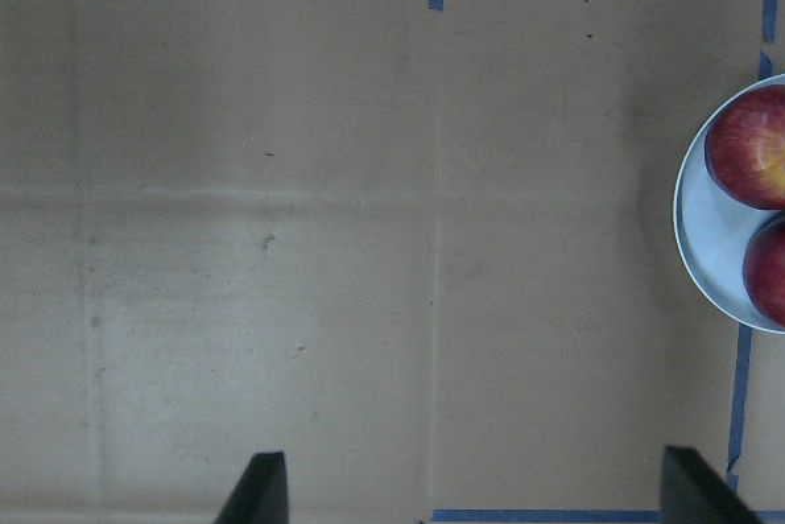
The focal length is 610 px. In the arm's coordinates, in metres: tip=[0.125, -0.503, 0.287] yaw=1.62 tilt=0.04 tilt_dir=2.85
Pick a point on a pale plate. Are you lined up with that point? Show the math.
Pale plate: at (706, 243)
Spot straight below the gripper: (437, 303)
Error right in the image ≈ 0.194 m
Error up in the image ≈ 0.039 m
Image right, in the arm's axes = (cos(yaw), sin(yaw)) = (cos(1.62), sin(1.62)) = (-0.049, 0.999)
Image up, in the arm's axes = (-sin(yaw), cos(yaw)) = (-0.999, -0.049)
Move = error right * image right + error up * image up = 0.194 * (-0.049, 0.999) + 0.039 * (-0.999, -0.049) = (-0.048, 0.192) m
Target = tip + move = (0.125, -0.503) + (-0.048, 0.192) = (0.077, -0.311) m
Distance to move = sqrt((-0.048)^2 + 0.192^2) = 0.198 m
Lined up (within 0.02 m)? 0.198 >= 0.02, so no
